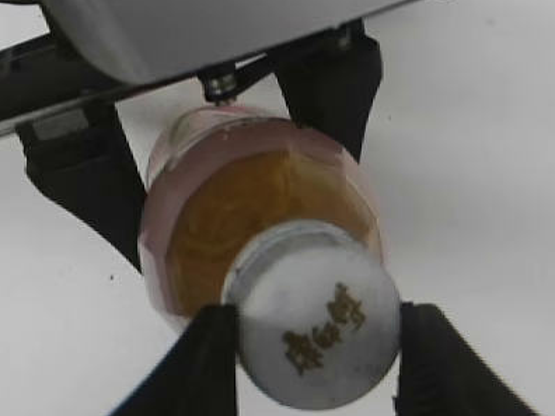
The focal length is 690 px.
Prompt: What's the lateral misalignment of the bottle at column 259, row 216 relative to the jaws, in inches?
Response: 0.4 in left

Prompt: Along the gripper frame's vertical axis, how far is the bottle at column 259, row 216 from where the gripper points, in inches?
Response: 0.9 in up

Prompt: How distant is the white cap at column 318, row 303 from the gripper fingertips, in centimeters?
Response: Approx. 2.8 cm

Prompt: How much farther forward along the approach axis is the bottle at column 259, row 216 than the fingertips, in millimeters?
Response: Approx. 12 mm

